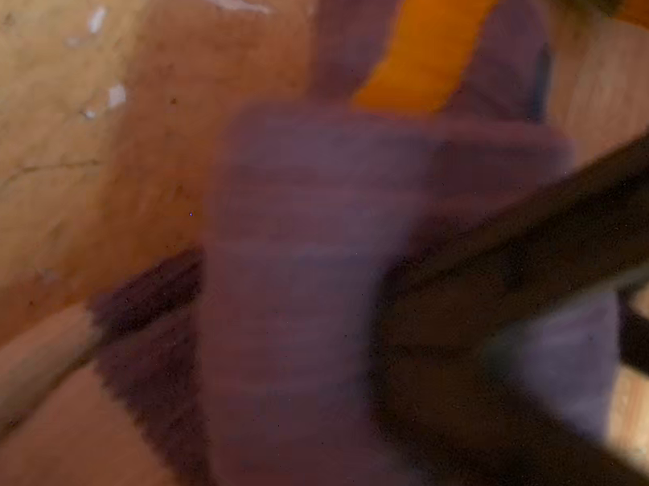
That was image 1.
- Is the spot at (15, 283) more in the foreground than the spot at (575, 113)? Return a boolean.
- True
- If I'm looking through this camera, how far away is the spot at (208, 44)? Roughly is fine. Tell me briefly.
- Somewhere near 8 centimeters.
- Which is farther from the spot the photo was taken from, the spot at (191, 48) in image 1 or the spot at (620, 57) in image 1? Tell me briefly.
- My answer is the spot at (620, 57) in image 1.
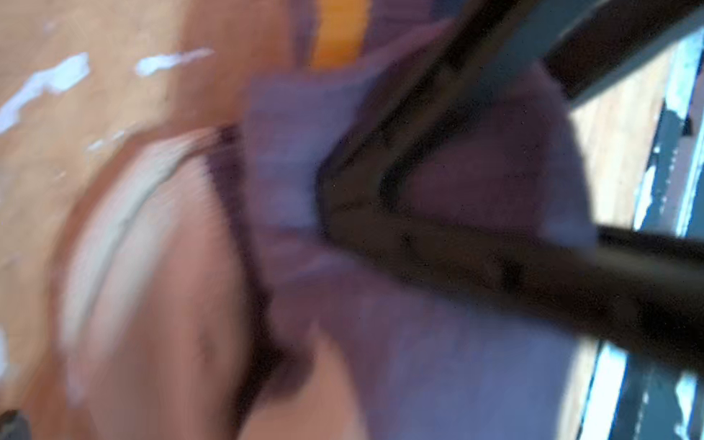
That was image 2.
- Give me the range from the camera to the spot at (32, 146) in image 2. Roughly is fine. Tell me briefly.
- About 10 centimeters from the camera.
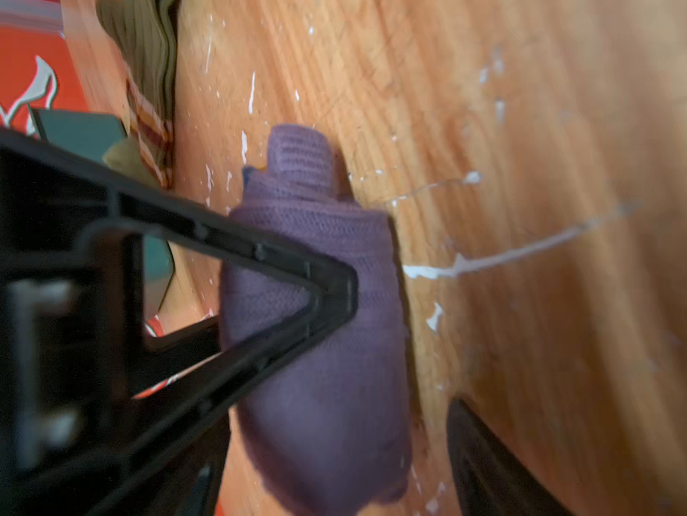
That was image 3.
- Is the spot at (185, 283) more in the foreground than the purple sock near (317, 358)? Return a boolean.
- False
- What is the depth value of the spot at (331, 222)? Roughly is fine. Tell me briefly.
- Maybe 9 centimeters.
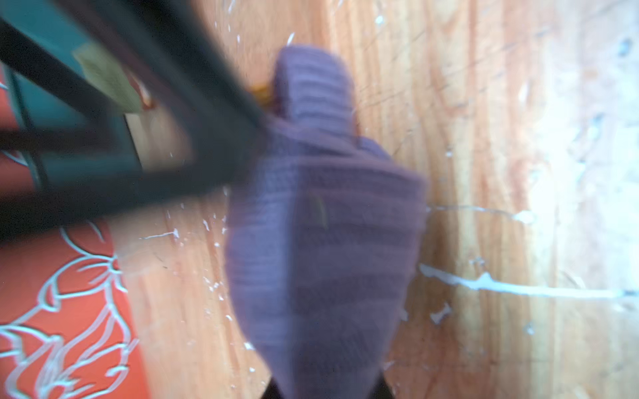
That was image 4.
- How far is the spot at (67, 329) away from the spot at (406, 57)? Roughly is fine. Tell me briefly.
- I get 71 centimeters.
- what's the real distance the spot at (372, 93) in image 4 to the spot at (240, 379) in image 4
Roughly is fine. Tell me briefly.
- 25 centimeters
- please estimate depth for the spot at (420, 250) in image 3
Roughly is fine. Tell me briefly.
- It's roughly 10 centimeters from the lens.
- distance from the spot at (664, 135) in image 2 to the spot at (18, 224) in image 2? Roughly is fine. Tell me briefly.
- My estimate is 20 centimeters.
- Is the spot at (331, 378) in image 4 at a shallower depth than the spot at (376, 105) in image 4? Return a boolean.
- True
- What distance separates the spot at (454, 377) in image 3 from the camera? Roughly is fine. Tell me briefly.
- The depth is 10 centimeters.
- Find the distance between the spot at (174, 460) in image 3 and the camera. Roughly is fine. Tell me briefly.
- The depth is 7 centimeters.
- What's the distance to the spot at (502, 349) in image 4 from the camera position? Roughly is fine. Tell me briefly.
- It's roughly 8 centimeters from the lens.
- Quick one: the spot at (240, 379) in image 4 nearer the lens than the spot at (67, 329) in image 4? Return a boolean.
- True
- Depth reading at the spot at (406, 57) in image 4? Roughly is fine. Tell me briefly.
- 8 centimeters, roughly.
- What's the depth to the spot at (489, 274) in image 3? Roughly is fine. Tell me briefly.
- I'd say 8 centimeters.
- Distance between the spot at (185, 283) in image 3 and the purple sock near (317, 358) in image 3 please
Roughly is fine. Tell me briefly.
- Around 31 centimeters, point to point.
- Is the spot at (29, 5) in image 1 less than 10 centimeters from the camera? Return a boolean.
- True
